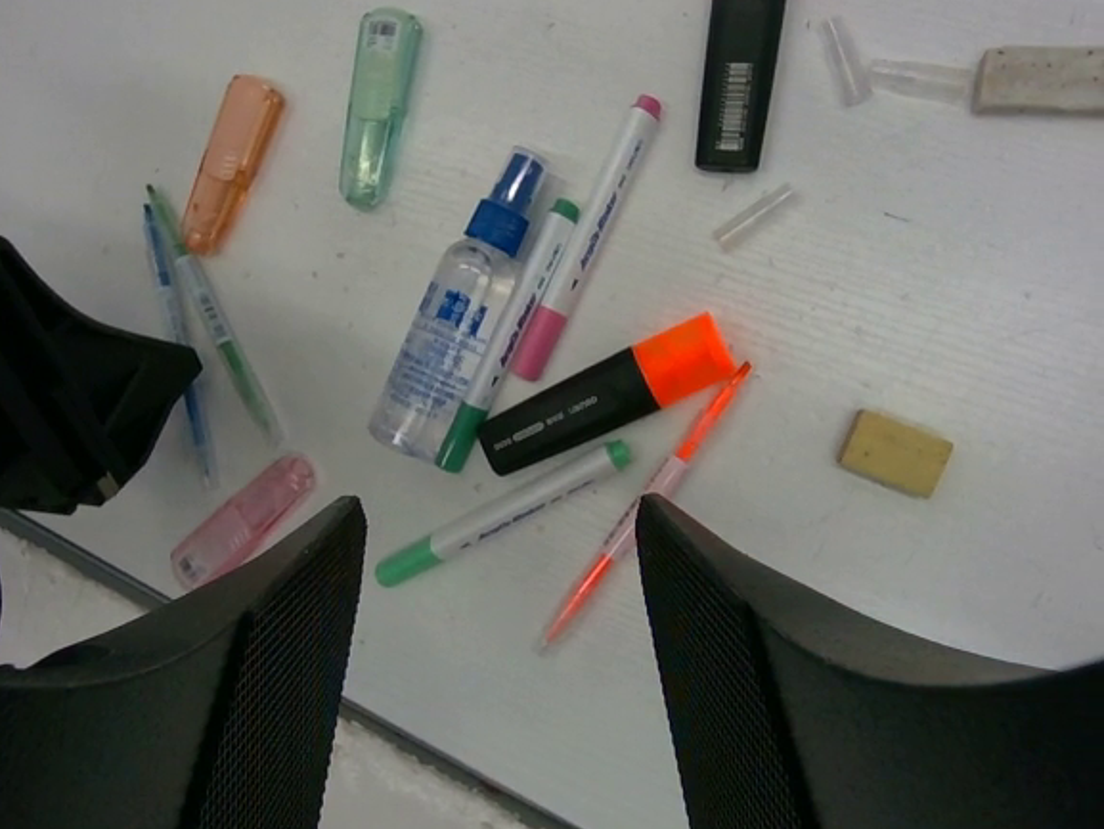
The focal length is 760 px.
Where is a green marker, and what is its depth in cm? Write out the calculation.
Position in the image: (553, 487)
Edges: (378, 577), (628, 448)
Span in pixels = √((628 − 378)² + (577 − 448)²) = 281 px
Actual span ≈ 12.2 cm
Distance from the camera = focal length × actual span ÷ span in pixels = 760 × 12.2 ÷ 281 = 33.0 cm
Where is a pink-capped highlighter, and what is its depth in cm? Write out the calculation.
Position in the image: (638, 129)
Edges: (522, 378), (654, 97)
Span in pixels = √((654 − 522)² + (378 − 97)²) = 310 px
Actual span ≈ 12.2 cm
Distance from the camera = focal length × actual span ÷ span in pixels = 760 × 12.2 ÷ 310 = 29.9 cm
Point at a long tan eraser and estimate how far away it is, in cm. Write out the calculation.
Position in the image: (1020, 79)
Edges: (1037, 46), (1037, 112)
Span in pixels = 112 − 46 = 66 px
Actual span ≈ 2.2 cm
Distance from the camera = focal length × actual span ÷ span in pixels = 760 × 2.2 ÷ 66 = 25.3 cm
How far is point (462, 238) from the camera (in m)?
0.32
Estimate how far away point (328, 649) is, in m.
0.12
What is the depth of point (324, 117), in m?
0.34
